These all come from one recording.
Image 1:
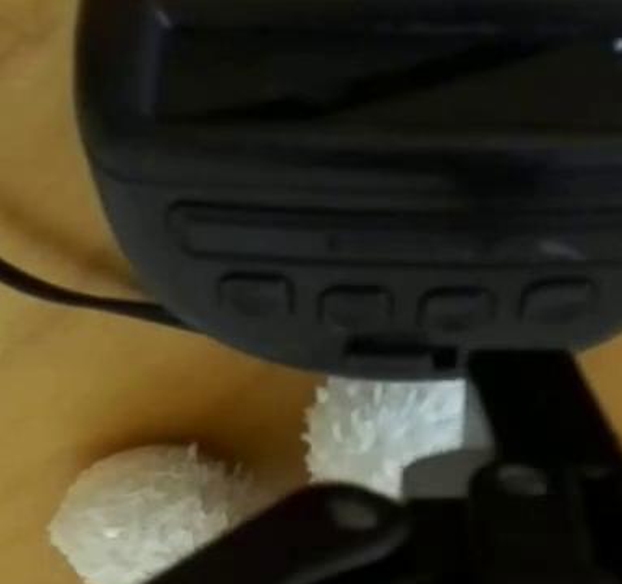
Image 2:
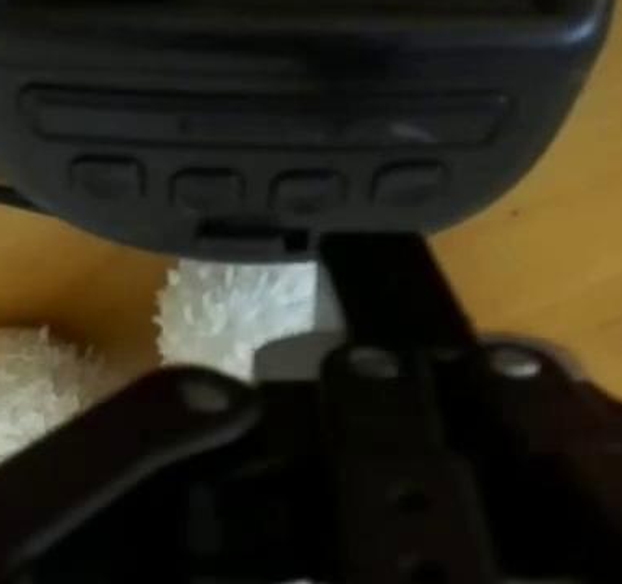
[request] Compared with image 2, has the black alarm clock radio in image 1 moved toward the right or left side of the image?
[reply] right
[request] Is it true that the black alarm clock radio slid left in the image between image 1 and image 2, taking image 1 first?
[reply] yes
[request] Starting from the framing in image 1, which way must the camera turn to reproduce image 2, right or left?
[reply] right
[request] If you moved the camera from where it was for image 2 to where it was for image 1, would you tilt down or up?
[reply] up
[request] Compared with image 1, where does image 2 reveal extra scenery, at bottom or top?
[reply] bottom
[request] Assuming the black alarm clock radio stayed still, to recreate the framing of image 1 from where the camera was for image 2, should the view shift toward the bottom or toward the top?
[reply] toward the top
